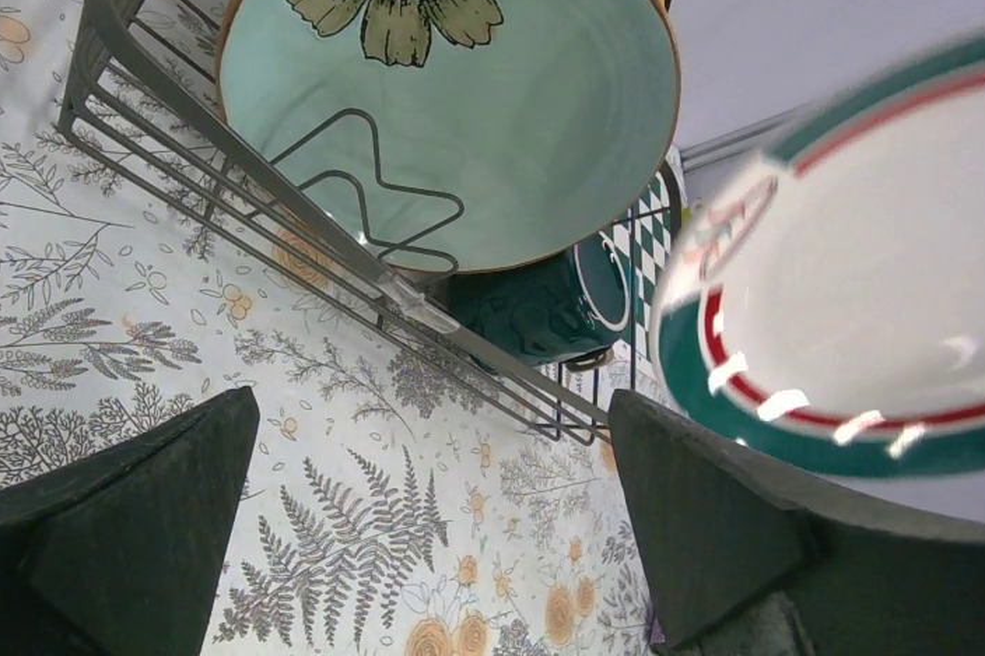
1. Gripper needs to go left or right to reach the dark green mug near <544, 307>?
That's right.
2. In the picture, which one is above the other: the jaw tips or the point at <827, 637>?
In the picture, the jaw tips are above the point at <827, 637>.
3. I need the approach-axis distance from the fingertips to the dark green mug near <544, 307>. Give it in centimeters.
15.2 cm in the pointing direction.
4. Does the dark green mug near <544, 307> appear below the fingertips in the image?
No.
